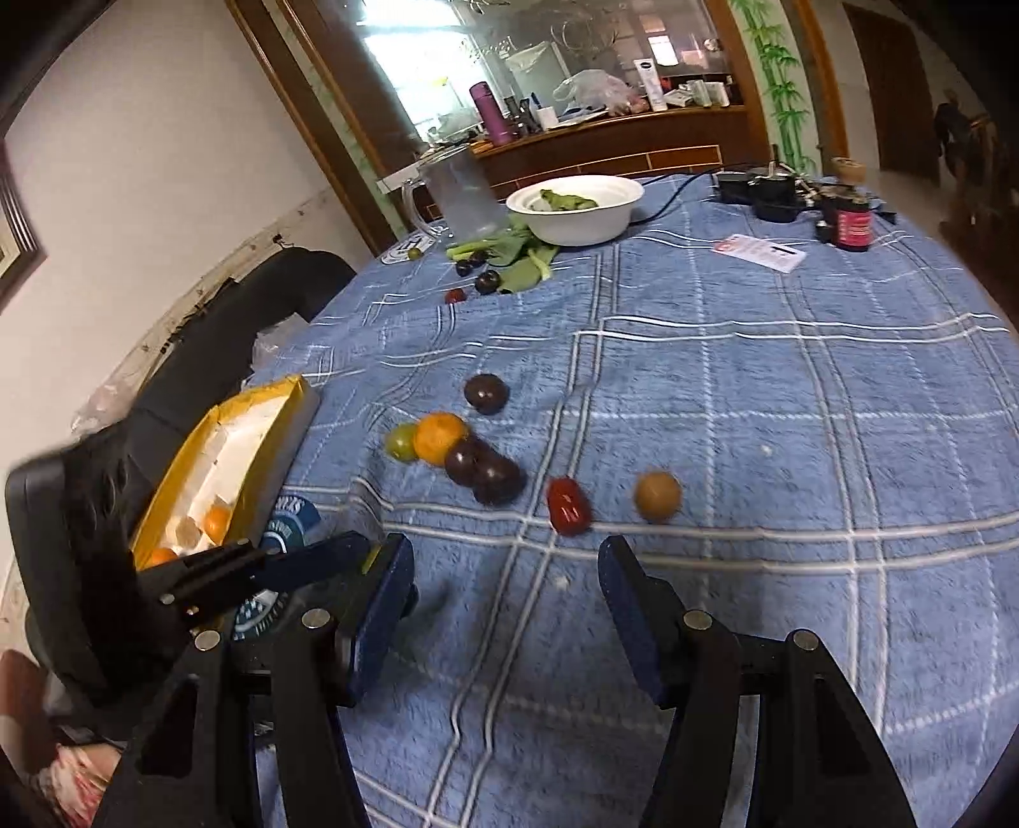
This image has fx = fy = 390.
(1) What's the real length of the red date at x=567, y=504, longest dimension in millimeters?
Solution: Approx. 27 mm.
(2) gripper aperture needed for the red date at x=567, y=504 in millimeters?
Solution: Approx. 18 mm.
(3) I need to know which of the small brown round fruit at x=660, y=493 and the white bowl is farther from the camera.
Solution: The white bowl.
(4) which of the small round orange citrus fruit at x=440, y=429 and the red date at x=567, y=504 does the camera see from farther away
Solution: The small round orange citrus fruit.
